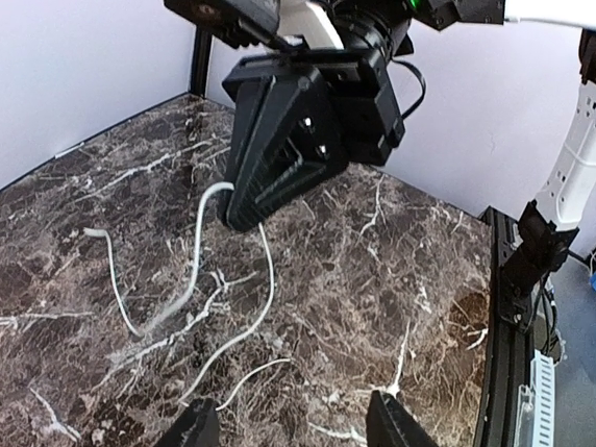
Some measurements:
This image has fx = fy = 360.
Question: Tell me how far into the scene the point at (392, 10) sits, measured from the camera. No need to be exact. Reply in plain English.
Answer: Seen from the camera, the point at (392, 10) lies at a depth of 21 cm.

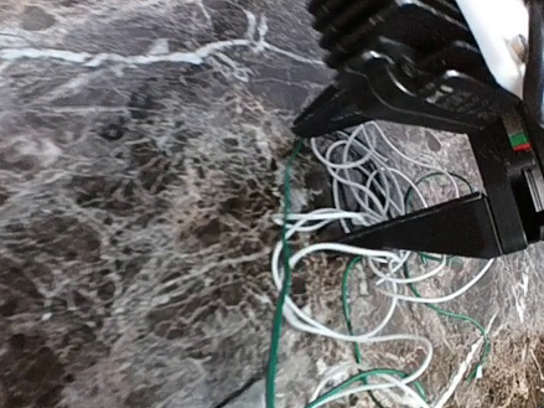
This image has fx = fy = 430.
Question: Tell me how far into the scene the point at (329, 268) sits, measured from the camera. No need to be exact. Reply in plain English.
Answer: Seen from the camera, the point at (329, 268) lies at a depth of 19 cm.

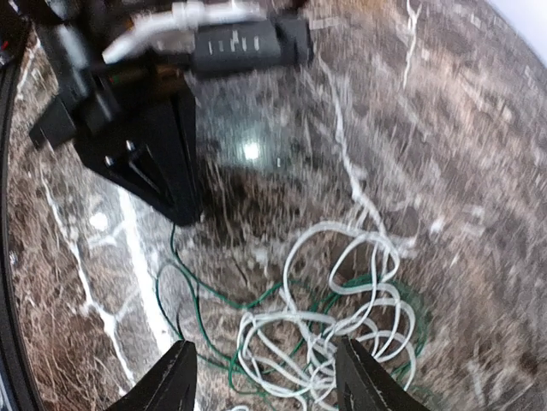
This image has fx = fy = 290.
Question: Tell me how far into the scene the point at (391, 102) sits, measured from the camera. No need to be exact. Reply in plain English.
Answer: Seen from the camera, the point at (391, 102) lies at a depth of 24 cm.

